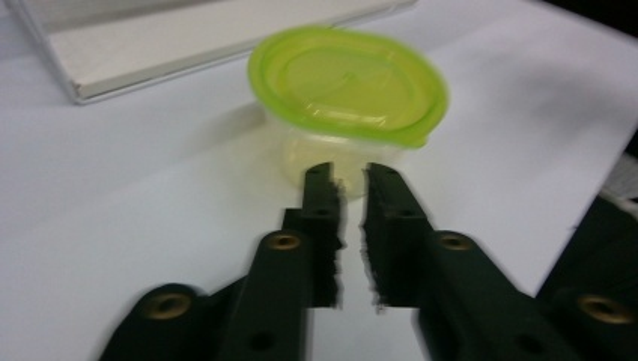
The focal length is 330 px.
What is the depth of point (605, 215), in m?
0.22
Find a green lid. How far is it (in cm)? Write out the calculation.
Location: (342, 81)
Opposite edges: (248, 66), (445, 101)
Span in the image = sqrt((445 - 248)^2 + (101 - 66)^2) = 200 px
Physical span: about 10.2 cm
Depth = focal length * physical span / span in the image = 330 * 10.2 / 200 = 16.8 cm
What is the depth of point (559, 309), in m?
0.06
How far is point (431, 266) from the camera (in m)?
0.07
